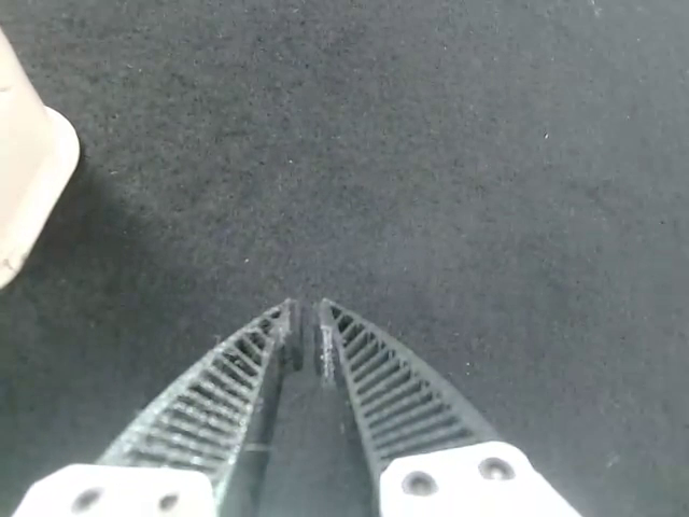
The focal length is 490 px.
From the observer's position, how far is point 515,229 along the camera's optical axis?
0.662 ft

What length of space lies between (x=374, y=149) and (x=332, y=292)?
0.063m

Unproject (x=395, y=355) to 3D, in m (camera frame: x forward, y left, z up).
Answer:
(0.108, -0.013, -0.023)

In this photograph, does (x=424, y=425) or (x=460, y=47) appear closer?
(x=424, y=425)

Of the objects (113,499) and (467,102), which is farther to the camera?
(467,102)

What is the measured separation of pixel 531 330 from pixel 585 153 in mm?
90

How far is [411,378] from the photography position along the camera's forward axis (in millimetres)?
102

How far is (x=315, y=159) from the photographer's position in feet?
0.632

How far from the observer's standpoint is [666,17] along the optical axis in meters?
0.265

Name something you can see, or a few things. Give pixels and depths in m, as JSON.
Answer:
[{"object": "basket", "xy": [27, 183], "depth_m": 0.146}]

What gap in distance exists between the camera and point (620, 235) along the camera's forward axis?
212mm

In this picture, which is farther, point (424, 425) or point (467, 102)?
point (467, 102)

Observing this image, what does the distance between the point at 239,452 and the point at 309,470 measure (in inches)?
3.12

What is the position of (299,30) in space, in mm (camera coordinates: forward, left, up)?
(211, 17, 95)

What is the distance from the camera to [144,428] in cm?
8.9

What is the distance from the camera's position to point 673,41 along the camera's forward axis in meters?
0.260

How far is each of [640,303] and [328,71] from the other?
0.530 ft

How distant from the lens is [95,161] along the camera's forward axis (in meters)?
0.174
